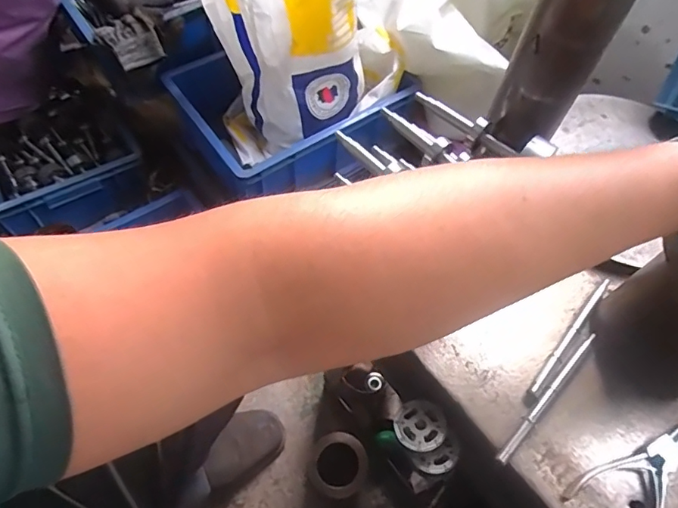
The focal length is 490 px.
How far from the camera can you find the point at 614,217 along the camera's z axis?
0.814 ft

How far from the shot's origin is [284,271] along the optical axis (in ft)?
0.653

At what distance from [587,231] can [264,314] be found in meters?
0.166

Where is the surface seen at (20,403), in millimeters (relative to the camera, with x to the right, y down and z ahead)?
(-110, 52, 170)

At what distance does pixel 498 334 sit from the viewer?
49.6 cm

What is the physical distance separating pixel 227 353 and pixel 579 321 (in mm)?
413

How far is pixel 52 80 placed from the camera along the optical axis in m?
0.906

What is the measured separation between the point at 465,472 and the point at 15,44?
39.43 inches

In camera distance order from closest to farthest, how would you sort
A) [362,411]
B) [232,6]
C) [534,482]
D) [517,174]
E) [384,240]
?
[384,240] → [517,174] → [534,482] → [232,6] → [362,411]

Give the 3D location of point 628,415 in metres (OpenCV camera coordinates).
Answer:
(0.276, 0.154, 0.462)

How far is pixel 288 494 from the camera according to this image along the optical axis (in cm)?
81.2

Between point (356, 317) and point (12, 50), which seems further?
point (12, 50)

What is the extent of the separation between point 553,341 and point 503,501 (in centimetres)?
40.9

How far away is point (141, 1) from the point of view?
90.6cm

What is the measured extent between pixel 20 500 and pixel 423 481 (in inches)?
23.20

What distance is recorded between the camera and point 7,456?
6.89 inches

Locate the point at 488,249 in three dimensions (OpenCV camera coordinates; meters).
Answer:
(0.069, -0.002, 0.224)

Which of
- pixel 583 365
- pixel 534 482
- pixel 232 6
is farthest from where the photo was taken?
pixel 232 6

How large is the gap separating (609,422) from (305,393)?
54.7 centimetres

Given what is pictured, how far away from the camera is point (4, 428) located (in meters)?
0.169

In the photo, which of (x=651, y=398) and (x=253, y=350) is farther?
(x=651, y=398)

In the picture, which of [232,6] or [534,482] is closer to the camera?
[534,482]

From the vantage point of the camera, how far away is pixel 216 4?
0.750 meters
